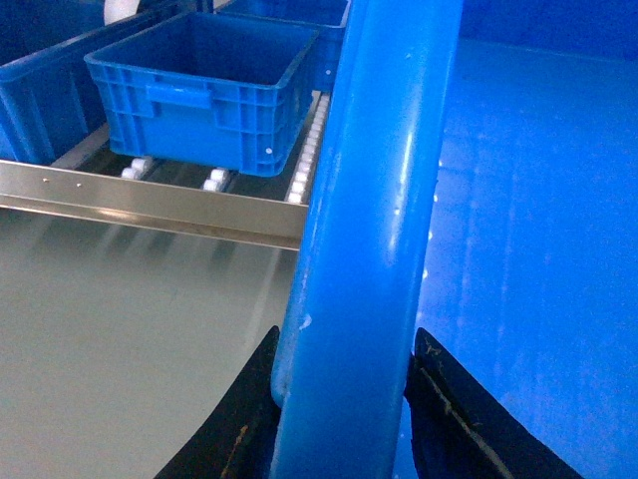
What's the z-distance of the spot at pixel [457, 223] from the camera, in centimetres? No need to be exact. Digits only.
23

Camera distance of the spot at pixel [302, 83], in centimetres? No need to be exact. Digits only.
75

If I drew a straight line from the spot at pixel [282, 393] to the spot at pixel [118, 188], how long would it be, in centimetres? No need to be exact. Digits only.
65

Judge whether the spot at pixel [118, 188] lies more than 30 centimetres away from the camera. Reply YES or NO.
YES.

